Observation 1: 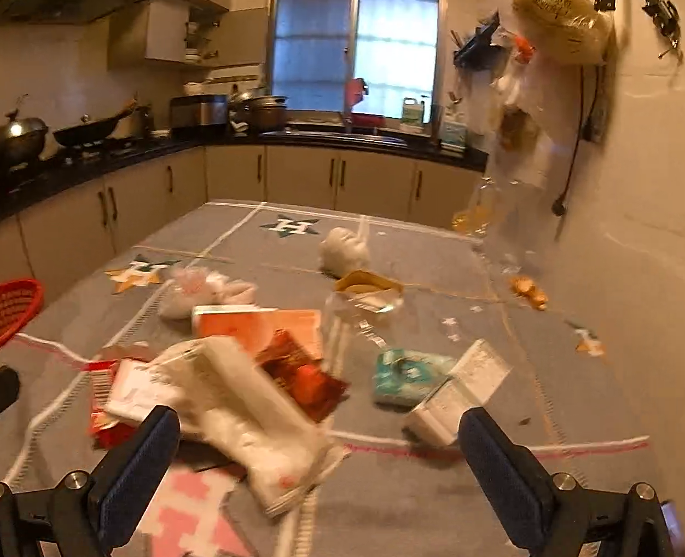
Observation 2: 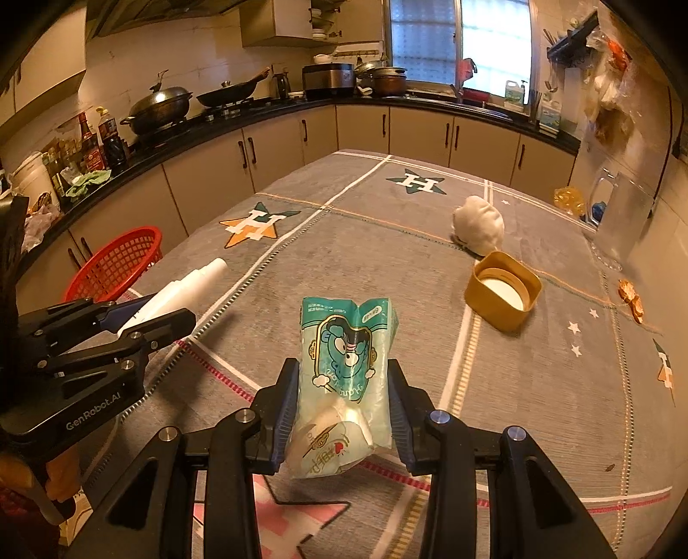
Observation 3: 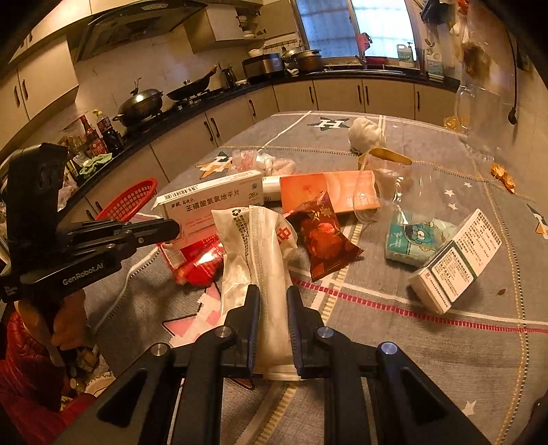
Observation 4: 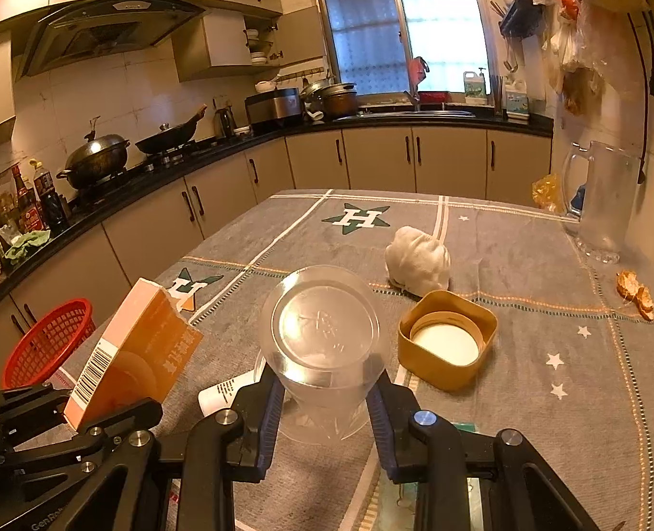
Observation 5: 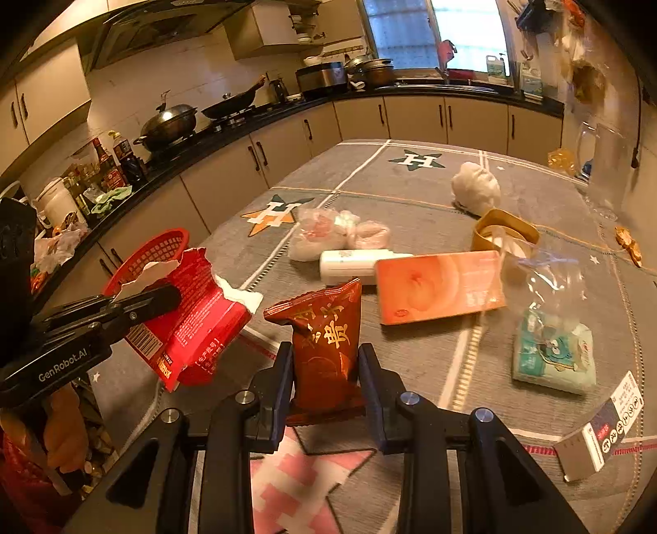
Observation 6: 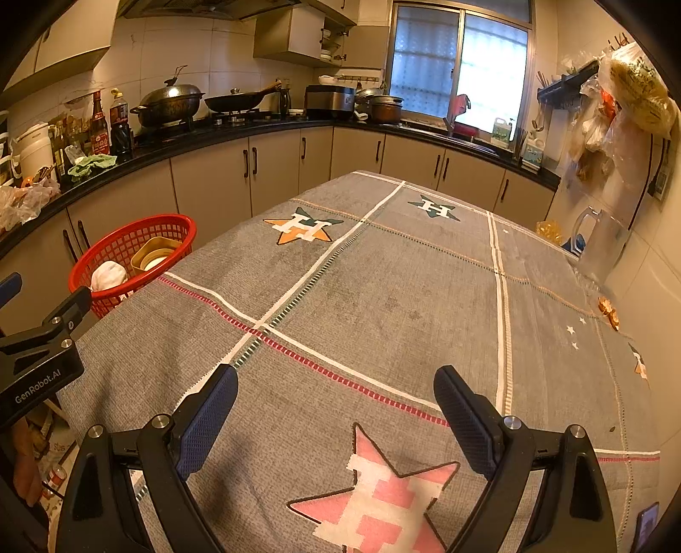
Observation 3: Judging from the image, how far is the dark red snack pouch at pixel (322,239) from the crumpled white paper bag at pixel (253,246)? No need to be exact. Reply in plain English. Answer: Straight line: 59 mm.
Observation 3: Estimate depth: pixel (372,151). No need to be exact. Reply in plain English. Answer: About 244 mm from the camera.
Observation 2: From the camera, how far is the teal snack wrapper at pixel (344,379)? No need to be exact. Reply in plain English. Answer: Close to 105 mm.
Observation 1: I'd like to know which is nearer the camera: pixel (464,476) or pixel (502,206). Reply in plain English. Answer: Pixel (464,476), it seems.
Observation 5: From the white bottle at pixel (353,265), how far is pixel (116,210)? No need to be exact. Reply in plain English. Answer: roughly 844 mm
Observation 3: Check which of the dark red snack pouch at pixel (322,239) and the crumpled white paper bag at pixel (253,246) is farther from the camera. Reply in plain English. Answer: The dark red snack pouch, by depth.
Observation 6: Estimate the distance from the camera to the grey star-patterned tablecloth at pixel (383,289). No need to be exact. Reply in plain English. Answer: 257 mm.
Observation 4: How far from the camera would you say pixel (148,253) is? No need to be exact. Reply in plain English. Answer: 916 mm from the camera.
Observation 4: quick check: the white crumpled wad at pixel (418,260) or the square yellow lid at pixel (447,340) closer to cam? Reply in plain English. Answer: The square yellow lid sits closer.
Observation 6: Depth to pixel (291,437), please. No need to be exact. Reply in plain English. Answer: Around 141 mm.
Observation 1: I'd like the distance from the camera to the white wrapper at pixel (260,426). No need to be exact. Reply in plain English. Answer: Its depth is about 181 mm.
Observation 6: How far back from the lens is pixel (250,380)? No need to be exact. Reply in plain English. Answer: Somewhere near 167 mm.
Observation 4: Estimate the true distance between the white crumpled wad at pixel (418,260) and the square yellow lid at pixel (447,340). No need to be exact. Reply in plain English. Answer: Estimated: 72 mm.
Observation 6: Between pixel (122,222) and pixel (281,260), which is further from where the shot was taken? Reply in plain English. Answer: Pixel (122,222) is more distant.
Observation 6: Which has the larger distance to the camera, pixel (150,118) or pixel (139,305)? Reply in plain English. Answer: That would be pixel (150,118).
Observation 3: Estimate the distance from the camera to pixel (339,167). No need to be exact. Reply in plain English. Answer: It's 282 mm away.
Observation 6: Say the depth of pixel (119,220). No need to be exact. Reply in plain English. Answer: Roughly 576 mm.
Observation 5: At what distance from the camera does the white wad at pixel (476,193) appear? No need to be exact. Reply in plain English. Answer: That's 231 mm.
